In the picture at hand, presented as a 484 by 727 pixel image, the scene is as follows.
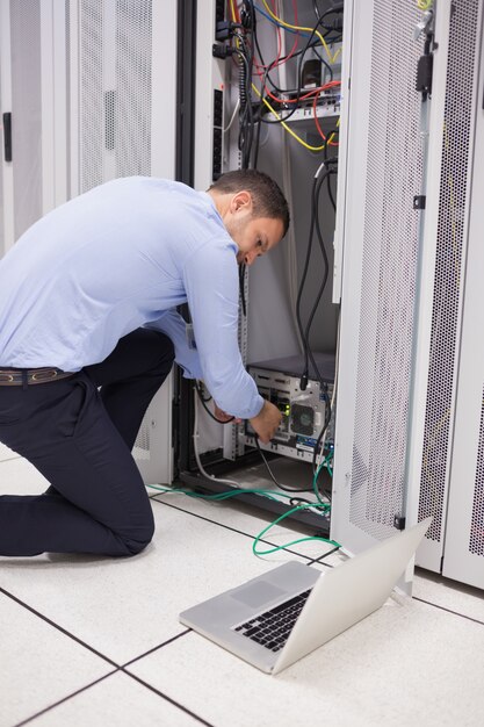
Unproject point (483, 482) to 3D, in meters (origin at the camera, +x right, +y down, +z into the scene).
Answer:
(0.61, 0.30, 1.70)

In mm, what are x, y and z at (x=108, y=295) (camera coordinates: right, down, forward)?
(-343, -174, 1738)

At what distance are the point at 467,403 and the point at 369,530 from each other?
43 cm

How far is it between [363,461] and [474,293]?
21.1 inches

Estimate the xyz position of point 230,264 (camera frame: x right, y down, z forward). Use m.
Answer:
(-0.03, -0.25, 1.74)

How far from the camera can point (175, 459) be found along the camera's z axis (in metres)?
2.43

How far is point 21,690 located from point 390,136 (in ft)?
4.86

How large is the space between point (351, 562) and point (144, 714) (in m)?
0.48

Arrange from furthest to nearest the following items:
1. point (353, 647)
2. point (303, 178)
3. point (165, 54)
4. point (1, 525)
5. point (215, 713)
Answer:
point (303, 178)
point (165, 54)
point (1, 525)
point (353, 647)
point (215, 713)

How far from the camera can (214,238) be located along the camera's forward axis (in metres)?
1.74

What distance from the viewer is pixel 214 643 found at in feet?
4.90

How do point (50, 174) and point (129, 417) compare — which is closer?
point (129, 417)

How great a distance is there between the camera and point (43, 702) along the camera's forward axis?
1273 mm

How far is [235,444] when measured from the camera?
8.30 ft

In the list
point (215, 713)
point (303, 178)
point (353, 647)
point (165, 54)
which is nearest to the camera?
point (215, 713)

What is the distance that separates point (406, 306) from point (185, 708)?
3.40 ft

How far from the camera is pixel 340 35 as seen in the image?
2.22 m

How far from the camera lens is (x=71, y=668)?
54.4 inches

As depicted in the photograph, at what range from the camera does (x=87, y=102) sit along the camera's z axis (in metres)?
2.43

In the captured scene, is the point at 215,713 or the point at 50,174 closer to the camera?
the point at 215,713

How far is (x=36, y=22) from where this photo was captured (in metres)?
2.76

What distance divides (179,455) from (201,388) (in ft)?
0.85

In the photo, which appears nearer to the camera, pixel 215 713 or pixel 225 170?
pixel 215 713
